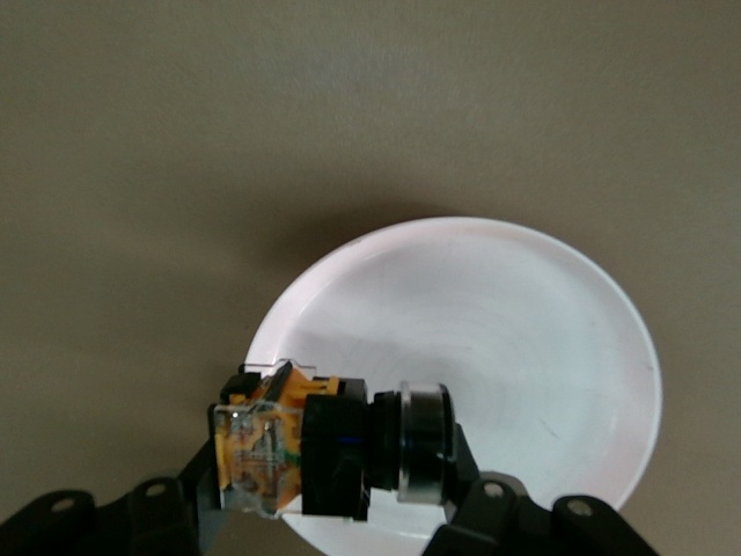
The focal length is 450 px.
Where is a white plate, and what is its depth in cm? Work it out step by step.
Pixel: (484, 307)
Endpoints: (320, 260), (657, 425)
Span in pixels = √((657 - 320)² + (425 - 260)²) = 375 px
Actual span ≈ 16.0 cm
Depth = focal length · actual span / span in pixels = 450 · 16.0 / 375 = 19.2 cm
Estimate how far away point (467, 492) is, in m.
0.12
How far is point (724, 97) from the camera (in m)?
0.18
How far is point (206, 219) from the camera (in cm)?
19.4
